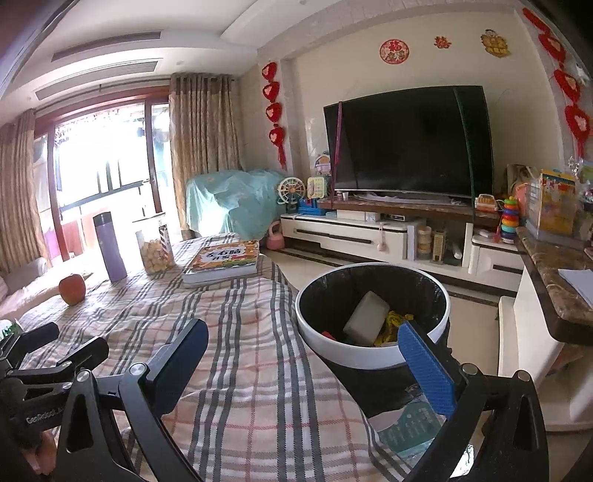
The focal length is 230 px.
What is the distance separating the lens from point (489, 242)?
89.4cm

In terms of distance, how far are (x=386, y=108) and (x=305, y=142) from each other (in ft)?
3.255

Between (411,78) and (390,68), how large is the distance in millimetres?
193

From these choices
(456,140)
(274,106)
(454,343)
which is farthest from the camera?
(274,106)

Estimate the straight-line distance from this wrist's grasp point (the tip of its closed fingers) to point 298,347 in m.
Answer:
0.111

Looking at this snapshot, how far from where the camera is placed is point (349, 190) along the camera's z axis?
166.8 cm

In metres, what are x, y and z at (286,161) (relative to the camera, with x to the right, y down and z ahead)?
(-0.152, -0.936, 2.148)

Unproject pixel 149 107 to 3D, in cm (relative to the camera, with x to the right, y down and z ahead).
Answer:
(-182.6, -176.6, 184.4)

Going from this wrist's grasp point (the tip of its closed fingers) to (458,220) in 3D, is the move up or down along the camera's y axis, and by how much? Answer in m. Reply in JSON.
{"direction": "up", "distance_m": 0.221}

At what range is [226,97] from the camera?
7.675ft

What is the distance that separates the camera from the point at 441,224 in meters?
1.280

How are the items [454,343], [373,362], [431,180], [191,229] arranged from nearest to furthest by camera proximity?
[373,362]
[454,343]
[431,180]
[191,229]

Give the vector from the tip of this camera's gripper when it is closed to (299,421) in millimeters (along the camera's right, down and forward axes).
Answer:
(-3, 97, 19)

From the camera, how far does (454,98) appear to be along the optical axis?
85.9cm

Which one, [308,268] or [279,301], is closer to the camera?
[279,301]

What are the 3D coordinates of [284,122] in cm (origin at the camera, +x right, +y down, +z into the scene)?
(-16.8, -130.1, 197.7)

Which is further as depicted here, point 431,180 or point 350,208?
point 350,208

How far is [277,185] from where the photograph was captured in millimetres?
2037

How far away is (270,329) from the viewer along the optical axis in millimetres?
262

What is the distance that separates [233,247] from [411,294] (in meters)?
0.410

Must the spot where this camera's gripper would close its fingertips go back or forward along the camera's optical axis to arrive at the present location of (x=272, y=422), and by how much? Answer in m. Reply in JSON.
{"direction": "forward", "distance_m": 0.020}

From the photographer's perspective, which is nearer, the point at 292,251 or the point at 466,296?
the point at 466,296

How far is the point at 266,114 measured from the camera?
2008 millimetres

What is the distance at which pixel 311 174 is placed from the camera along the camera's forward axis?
2.095 meters

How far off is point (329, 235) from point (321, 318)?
1396 millimetres

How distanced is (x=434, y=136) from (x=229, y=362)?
1.461 m

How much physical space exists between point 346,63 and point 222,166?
188.8 centimetres
